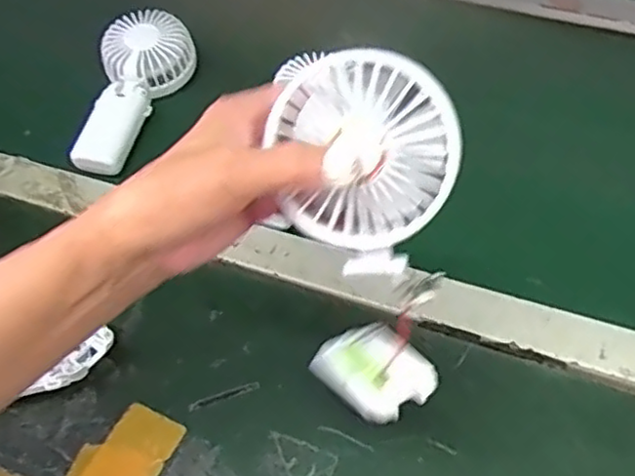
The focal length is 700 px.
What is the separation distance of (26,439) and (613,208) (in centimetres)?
48.3

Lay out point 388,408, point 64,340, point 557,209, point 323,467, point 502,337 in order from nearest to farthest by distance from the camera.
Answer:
point 64,340, point 388,408, point 323,467, point 502,337, point 557,209

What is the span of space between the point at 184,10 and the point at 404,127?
2.162ft

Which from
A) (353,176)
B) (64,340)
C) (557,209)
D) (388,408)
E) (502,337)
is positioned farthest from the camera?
(557,209)

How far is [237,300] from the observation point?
53.9cm

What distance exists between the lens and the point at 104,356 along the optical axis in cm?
49.8

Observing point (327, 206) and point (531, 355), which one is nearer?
point (327, 206)

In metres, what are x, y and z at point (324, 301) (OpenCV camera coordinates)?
(0.005, 0.047, 0.526)

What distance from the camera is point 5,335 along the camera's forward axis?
33.4 centimetres

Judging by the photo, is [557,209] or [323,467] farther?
[557,209]

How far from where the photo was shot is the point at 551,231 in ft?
1.91

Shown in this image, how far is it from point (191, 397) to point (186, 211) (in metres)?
0.23

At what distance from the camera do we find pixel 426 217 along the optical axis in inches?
12.40

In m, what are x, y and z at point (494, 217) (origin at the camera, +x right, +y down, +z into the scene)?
(0.145, -0.018, 0.572)

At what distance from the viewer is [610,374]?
496 millimetres

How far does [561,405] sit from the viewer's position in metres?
0.49

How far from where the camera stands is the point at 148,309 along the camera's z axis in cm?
53.6

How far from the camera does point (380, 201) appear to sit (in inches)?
12.80

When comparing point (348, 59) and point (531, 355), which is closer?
point (348, 59)

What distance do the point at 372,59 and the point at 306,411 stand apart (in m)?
0.27

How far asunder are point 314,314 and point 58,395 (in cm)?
19.0

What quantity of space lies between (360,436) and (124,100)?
14.64 inches

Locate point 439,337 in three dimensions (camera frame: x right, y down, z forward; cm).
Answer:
(8.9, 7.3, 51.4)
